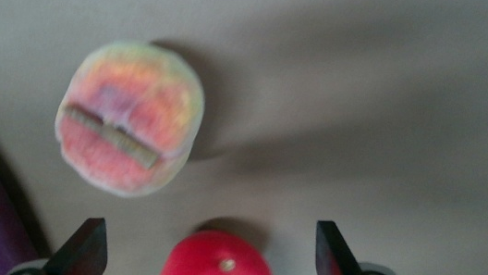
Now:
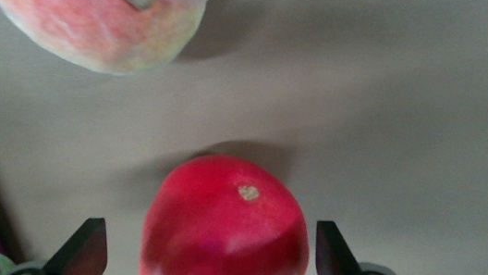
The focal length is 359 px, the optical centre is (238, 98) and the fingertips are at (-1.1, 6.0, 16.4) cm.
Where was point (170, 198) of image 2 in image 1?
[173, 268]
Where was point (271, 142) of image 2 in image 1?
[252, 217]
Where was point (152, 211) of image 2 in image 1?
out of view
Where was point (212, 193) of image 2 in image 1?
[201, 266]
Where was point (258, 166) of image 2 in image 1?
[240, 238]
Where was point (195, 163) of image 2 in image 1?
[191, 241]
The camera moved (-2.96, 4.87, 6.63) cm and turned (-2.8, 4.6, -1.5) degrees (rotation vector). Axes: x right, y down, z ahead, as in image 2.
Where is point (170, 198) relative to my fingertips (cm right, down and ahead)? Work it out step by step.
Same point in image 1: (173, 268)
Lens distortion: small
With the camera's turn undone = (173, 268) rotated by (2.8, -4.6, 1.5) degrees = (140, 248)
Parallax in y = 248 - 198 = 50 px
Pixels from centre = 248 - 98 = 150 px
Depth = (focal length * move down - pixels from centre * move ahead) / parallax = (359 * 4.87 - 150 * 6.63) / 50 = (1748.33 - 994.5) / 50 = 753.83 / 50 = 15.1 cm
Right of the camera = (x - centre x) * depth / focal length = (170 - 238) * 15.1 / 359 = -2.9 cm
Down from the camera = (y - centre y) * depth / focal length = (198 - 98) * 15.1 / 359 = 4.2 cm
Offset = (right, down, depth) - fingertips = (-2.9, 4.2, 15.1) - (-1.1, 6.0, 16.4) = (-1.8, -1.8, -1.3) cm
If I closed now, would that point be between the fingertips? no
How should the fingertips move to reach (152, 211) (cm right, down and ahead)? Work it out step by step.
Same point in image 1: out of view, so can't triangulate
Estimated depth ~ 15.4 cm
Right of the camera = (x - centre x) * depth / focal length = (152 - 238) * 15.4 / 359 = -3.7 cm
Down from the camera = (y - centre y) * depth / focal length = (211 - 98) * 15.4 / 359 = 4.8 cm
Offset = (right, down, depth) - fingertips = (-3.7, 4.8, 15.4) - (-1.1, 6.0, 16.4) = (-2.6, -1.2, -1.0) cm
If I closed now, would that point be between the fingertips? maybe
